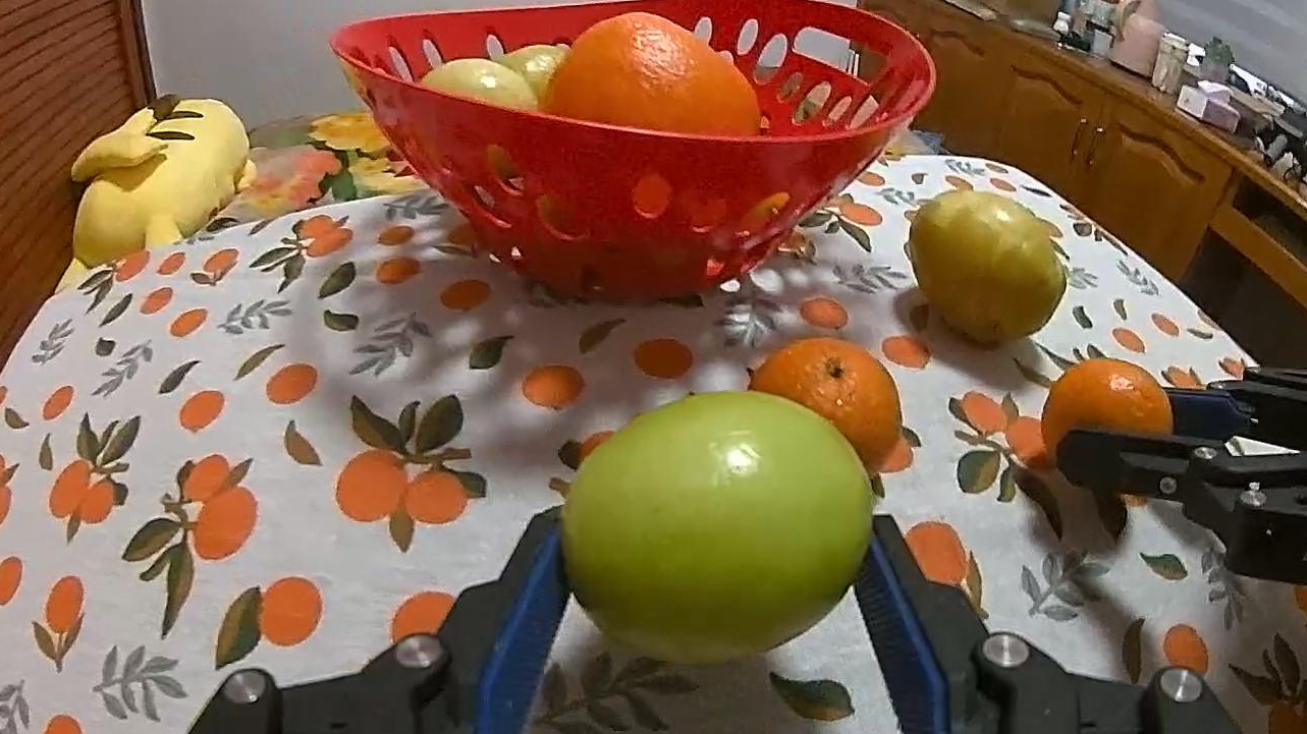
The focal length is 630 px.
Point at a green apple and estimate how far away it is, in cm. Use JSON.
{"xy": [716, 523], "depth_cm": 9.2}
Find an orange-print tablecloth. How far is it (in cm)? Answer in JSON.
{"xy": [215, 486], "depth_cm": 15.2}
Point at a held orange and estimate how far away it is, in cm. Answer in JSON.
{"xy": [1106, 409], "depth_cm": 16.8}
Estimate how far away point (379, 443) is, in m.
0.178
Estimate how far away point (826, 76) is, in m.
0.296
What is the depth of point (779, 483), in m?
0.097
